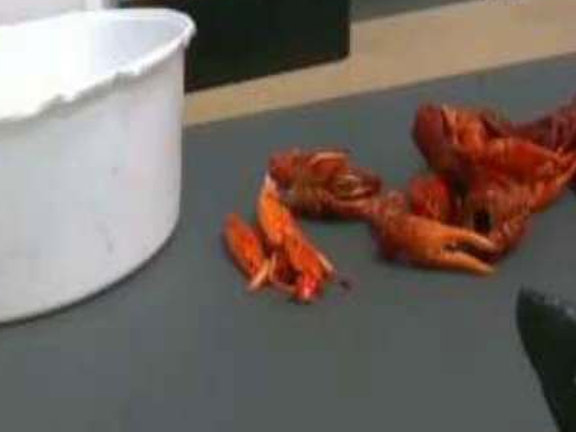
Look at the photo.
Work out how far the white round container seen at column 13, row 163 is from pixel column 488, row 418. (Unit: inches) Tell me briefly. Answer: They're about 9.0 in apart.
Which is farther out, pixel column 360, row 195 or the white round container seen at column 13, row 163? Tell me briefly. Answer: I'd go with pixel column 360, row 195.
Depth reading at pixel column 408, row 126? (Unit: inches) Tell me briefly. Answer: Somewhere near 20.7 in.
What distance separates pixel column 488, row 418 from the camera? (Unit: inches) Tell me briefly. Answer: 10.8 in or so.
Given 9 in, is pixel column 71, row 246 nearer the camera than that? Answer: Nope
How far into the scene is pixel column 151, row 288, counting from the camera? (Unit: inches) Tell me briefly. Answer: It's 14.4 in away.
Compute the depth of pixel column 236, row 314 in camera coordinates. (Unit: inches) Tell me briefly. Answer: About 13.3 in from the camera.
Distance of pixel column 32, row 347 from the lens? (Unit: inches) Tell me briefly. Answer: I'd estimate 13.2 in.
